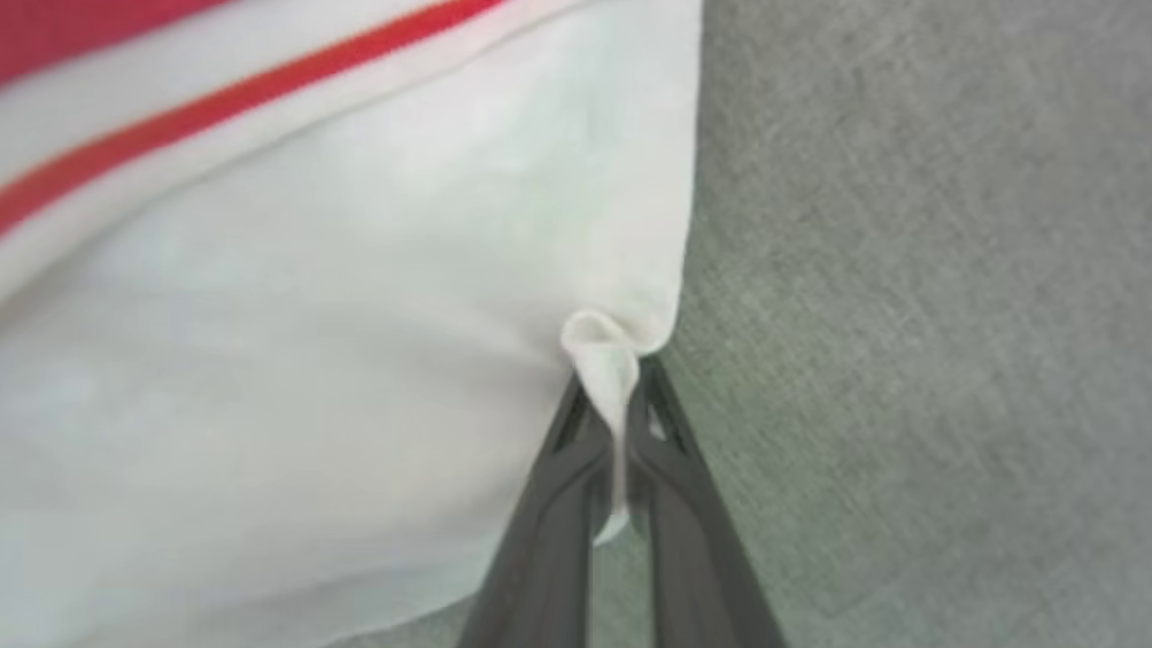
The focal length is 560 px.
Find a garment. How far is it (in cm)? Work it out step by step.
Pixel: (240, 324)
Opposite edges: (194, 14), (407, 618)
Apparent size = √((407 − 194)² + (618 − 14)²) = 640 px
Real size ≈ 10.8 cm
Distance = focal length × real size ÷ apparent size = 560 × 10.8 ÷ 640 = 9.4 cm
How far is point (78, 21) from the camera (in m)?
0.074
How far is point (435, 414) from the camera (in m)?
0.097
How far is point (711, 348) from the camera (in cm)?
9.6
